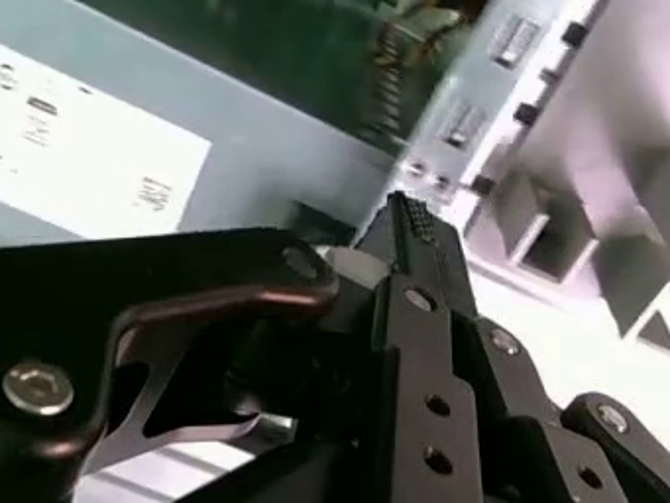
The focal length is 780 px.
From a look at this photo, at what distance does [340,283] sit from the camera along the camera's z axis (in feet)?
0.422

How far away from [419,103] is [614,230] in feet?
0.558

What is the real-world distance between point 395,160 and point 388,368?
112 millimetres

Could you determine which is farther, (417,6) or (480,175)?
(480,175)

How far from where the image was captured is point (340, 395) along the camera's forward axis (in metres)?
0.111

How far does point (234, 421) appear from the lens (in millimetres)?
111

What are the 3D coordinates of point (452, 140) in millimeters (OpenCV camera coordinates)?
(28, -26, 186)

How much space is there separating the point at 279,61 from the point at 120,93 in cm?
4.6

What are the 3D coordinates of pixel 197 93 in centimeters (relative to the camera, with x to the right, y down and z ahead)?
(-3.5, -4.0, 20.0)

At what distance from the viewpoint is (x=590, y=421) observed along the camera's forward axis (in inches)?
4.60

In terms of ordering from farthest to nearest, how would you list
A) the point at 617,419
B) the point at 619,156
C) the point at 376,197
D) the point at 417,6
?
the point at 619,156
the point at 417,6
the point at 376,197
the point at 617,419

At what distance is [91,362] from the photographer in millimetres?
81

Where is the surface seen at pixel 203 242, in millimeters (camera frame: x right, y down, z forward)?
(-18, -1, 110)

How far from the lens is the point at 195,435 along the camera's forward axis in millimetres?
111

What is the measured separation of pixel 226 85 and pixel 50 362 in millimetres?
131

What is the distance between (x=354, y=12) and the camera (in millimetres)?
322

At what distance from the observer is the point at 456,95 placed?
0.595 feet

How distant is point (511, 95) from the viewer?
0.179 m

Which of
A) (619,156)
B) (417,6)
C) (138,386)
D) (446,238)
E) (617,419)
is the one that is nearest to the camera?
(138,386)

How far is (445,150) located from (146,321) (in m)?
0.112

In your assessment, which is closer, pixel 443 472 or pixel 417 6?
pixel 443 472

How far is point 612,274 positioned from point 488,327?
0.912 ft
